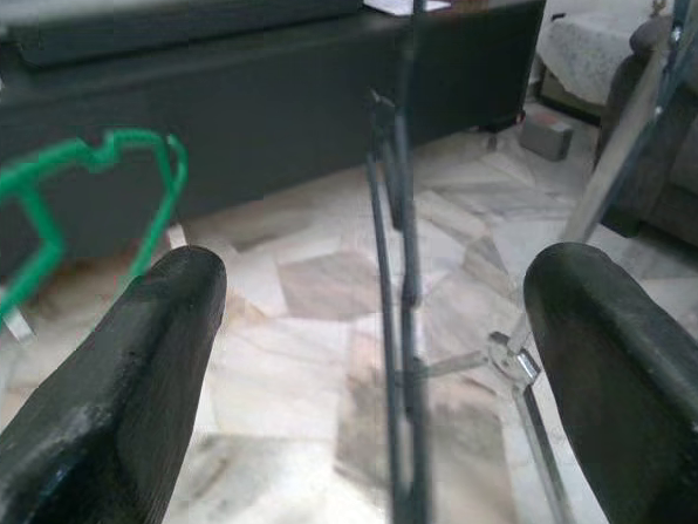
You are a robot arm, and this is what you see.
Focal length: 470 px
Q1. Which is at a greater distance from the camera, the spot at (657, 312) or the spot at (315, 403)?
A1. the spot at (315, 403)

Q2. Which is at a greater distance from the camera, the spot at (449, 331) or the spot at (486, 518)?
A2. the spot at (449, 331)

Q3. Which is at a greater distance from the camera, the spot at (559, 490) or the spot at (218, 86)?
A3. the spot at (218, 86)

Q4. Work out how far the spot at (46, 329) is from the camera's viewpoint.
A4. approx. 1.087 metres

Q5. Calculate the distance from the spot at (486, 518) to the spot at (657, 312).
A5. approx. 0.839 metres

